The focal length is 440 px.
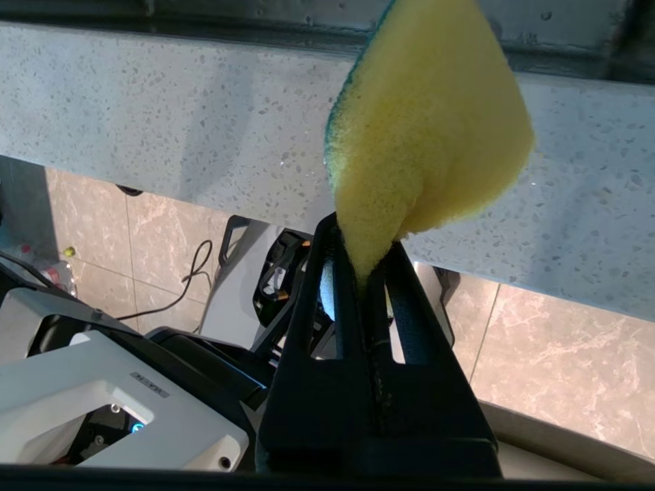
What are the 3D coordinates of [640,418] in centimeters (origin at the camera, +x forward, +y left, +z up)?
(110.3, -77.0, -42.7)

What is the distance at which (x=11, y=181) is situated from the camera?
68.70 inches

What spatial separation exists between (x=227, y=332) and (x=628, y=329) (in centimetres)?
98.1

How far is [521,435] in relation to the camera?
1238mm

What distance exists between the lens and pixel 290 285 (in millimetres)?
1096

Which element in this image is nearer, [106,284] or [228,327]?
[228,327]

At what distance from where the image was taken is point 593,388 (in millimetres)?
1124

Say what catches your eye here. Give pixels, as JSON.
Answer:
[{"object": "soft sponge", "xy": [427, 129]}]

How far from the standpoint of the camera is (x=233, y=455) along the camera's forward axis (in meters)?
0.38

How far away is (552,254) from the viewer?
0.712 feet

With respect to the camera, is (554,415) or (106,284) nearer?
(554,415)

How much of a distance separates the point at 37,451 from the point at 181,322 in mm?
1284

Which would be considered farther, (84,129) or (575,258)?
(84,129)

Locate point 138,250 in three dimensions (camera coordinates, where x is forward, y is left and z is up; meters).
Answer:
(1.592, 0.700, -0.019)

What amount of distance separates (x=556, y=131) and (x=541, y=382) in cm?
115.2

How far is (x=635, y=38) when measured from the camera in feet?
1.05

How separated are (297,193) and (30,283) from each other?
0.35 metres

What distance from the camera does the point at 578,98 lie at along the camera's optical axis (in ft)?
0.63
